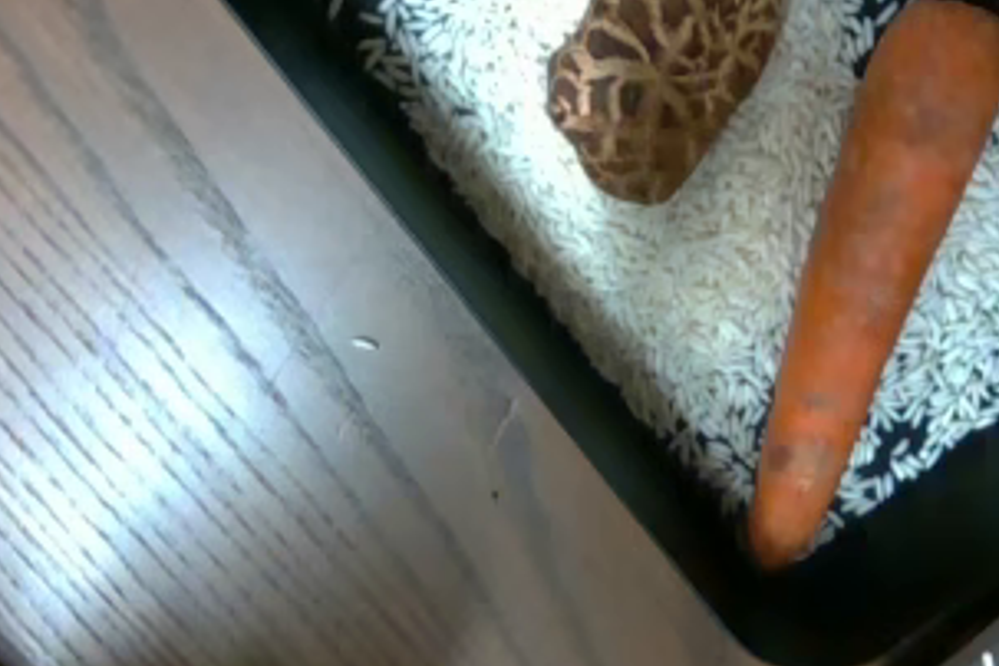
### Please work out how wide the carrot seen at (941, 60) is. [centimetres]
It's about 2.4 centimetres across.

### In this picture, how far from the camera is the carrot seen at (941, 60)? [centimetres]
It's about 22.0 centimetres away.

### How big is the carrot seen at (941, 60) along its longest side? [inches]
That's around 5.4 inches.

